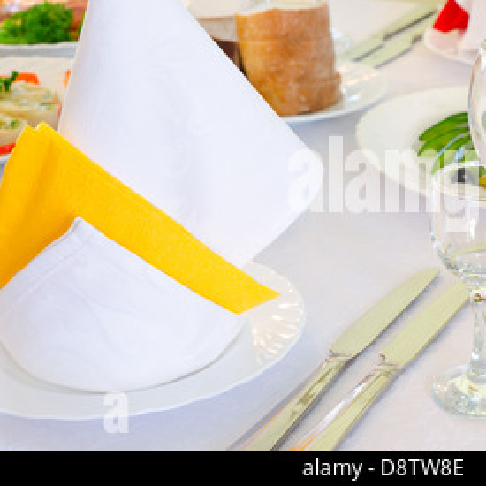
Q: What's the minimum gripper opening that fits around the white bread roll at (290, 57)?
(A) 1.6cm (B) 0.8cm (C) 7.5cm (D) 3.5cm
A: C
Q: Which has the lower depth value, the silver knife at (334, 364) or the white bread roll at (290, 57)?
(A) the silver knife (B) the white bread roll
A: A
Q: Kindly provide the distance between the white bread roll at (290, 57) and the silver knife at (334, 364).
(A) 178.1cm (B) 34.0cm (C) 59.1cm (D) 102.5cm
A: B
